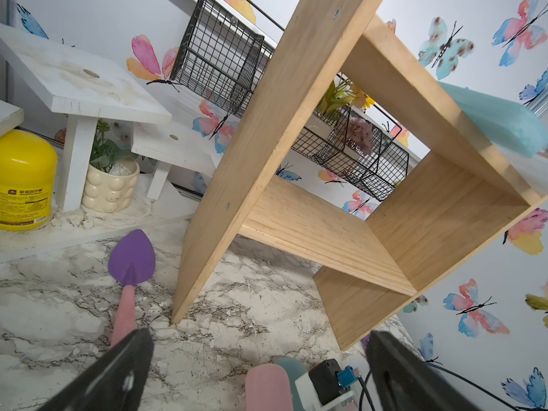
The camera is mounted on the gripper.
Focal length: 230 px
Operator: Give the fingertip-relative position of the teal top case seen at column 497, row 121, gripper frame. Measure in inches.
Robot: 8.8 right / 2.4 up / 6.5 forward
